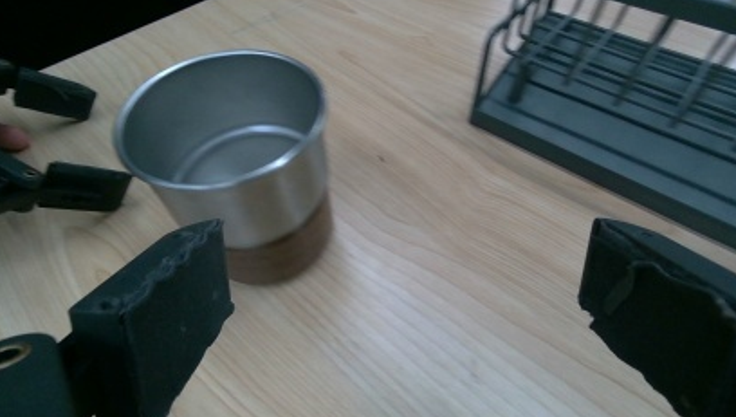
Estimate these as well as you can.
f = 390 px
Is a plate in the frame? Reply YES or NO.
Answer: NO.
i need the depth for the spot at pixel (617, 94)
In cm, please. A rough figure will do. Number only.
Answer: 23
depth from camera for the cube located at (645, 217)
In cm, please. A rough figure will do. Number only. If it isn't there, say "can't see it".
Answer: can't see it
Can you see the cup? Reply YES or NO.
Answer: YES.
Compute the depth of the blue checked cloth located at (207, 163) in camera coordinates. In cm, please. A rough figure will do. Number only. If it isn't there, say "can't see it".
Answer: can't see it
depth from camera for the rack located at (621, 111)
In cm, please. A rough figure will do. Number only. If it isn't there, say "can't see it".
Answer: 23
